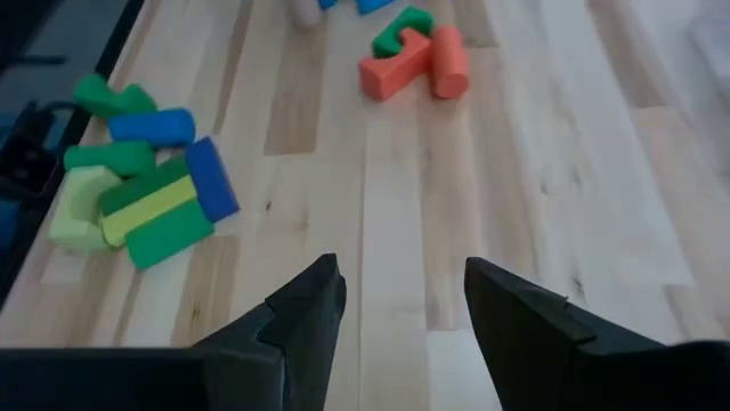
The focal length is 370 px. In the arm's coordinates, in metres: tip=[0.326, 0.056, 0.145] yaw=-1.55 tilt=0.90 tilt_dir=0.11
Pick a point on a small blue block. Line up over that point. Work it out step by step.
Small blue block: at (217, 195)
Going straight down, the gripper lands at: (413, 354)
Gap right in the picture: about -0.146 m
Gap up in the picture: about 0.116 m
Picture right, in the arm's axes = (cos(yaw), sin(yaw)) = (cos(-1.55), sin(-1.55)) = (0.021, -1.000)
Picture up, in the arm's axes = (-sin(yaw), cos(yaw)) = (1.000, 0.021)
Move = gap right * picture right + gap up * picture up = -0.146 * (0.021, -1.000) + 0.116 * (1.000, 0.021) = (0.113, 0.148) m
Goal = tip + move = (0.326, 0.056) + (0.113, 0.148) = (0.439, 0.204) m
Length of the move = sqrt(0.113^2 + 0.148^2) = 0.186 m
Lined up already (within 0.02 m)? 0.186 >= 0.02, so no
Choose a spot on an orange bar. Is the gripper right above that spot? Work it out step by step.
Orange bar: at (386, 73)
Going straight down, the gripper lands at: (413, 354)
Gap right in the picture: about -0.011 m
Gap up in the picture: about 0.215 m
Picture right, in the arm's axes = (cos(yaw), sin(yaw)) = (cos(-1.55), sin(-1.55)) = (0.021, -1.000)
Picture up, in the arm's axes = (-sin(yaw), cos(yaw)) = (1.000, 0.021)
Move = gap right * picture right + gap up * picture up = -0.011 * (0.021, -1.000) + 0.215 * (1.000, 0.021) = (0.215, 0.016) m
Goal = tip + move = (0.326, 0.056) + (0.215, 0.016) = (0.541, 0.072) m
Length of the move = sqrt(0.215^2 + 0.016^2) = 0.216 m
Lined up (within 0.02 m)? 0.216 >= 0.02, so no
